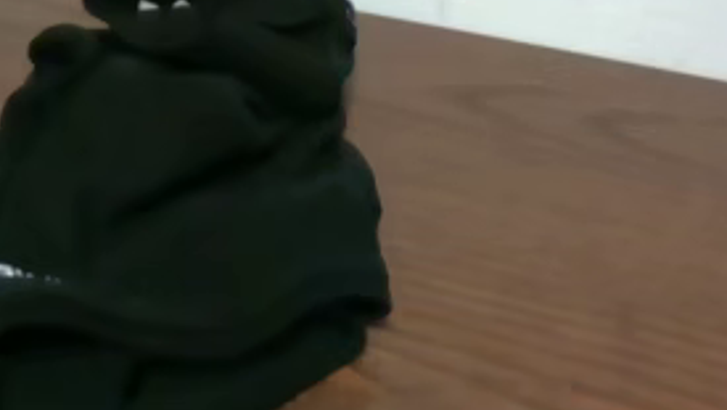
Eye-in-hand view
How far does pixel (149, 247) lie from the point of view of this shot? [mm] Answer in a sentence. Seen from the camera, pixel (149, 247) lies at a depth of 341 mm.
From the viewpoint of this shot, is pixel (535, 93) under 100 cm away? yep
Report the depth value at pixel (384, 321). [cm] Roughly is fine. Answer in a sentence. Measured from the camera, pixel (384, 321) is 35 cm away.
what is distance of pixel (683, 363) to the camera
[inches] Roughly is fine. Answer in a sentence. In camera coordinates, pixel (683, 363) has a depth of 14 in.
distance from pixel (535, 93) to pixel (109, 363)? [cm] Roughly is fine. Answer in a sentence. The distance separating pixel (535, 93) and pixel (109, 363) is roughly 34 cm.
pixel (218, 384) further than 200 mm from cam yep
